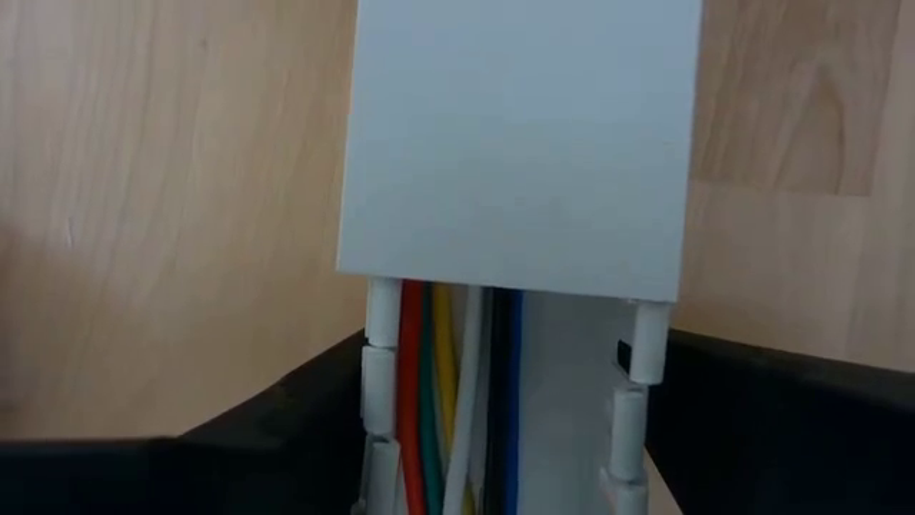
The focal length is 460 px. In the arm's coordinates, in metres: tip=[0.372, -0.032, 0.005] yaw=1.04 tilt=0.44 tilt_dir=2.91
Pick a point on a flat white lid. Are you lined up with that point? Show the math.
Flat white lid: at (522, 136)
Spot straight below the gripper: (503, 343)
Gap right in the image ≈ 0.005 m
Gap up in the image ≈ 0.035 m
Image right, in the arm's axes = (cos(yaw), sin(yaw)) = (cos(1.04), sin(1.04)) = (0.506, 0.862)
Image up, in the arm's axes = (-sin(yaw), cos(yaw)) = (-0.862, 0.506)
Move = gap right × image right + gap up × image up = 0.005 × (0.506, 0.862) + 0.035 × (-0.862, 0.506) = (-0.028, 0.022) m
Goal = tip + move = (0.372, -0.032) + (-0.028, 0.022) = (0.344, -0.010) m
Length of the move = √((-0.028)² + 0.022²) = 0.036 m
Lined up (within 0.02 m)? 0.036 ≥ 0.02, so no
